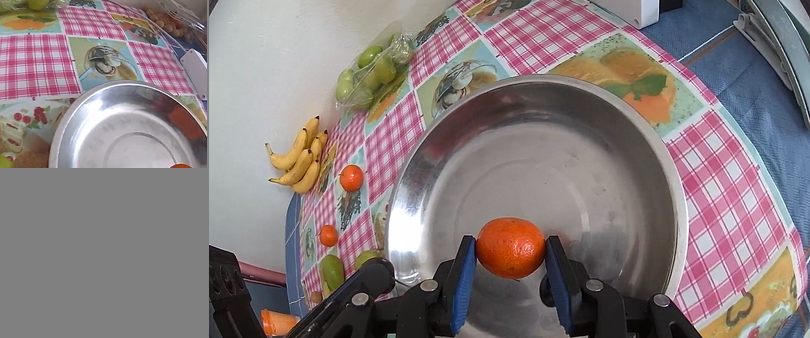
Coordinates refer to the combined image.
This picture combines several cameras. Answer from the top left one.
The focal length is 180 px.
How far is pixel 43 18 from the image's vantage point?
31.7 cm

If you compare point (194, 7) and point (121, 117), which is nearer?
point (121, 117)

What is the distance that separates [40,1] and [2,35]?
106mm

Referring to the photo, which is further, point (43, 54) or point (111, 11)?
point (111, 11)

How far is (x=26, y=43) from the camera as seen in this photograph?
259 mm

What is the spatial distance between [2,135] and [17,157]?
1.18 inches

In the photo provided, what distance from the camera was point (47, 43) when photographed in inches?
10.83

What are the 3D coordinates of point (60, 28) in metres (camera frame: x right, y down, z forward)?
(-0.075, -0.104, 0.308)

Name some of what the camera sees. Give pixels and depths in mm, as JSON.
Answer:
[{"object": "white box", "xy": [200, 73], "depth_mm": 355}, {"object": "steel bowl", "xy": [124, 101], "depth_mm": 236}]

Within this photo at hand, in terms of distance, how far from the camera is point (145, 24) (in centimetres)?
46.2

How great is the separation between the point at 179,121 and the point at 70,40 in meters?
0.218

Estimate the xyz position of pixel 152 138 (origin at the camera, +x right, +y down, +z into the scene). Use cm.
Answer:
(6.7, 7.2, 23.2)

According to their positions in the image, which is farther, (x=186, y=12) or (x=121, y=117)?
(x=186, y=12)

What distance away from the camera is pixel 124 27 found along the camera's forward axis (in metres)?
0.388

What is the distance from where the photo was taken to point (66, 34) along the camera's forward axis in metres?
0.303

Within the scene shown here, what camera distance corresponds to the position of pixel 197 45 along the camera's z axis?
0.545 m

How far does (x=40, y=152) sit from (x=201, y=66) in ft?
1.164

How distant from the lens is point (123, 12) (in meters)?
0.458
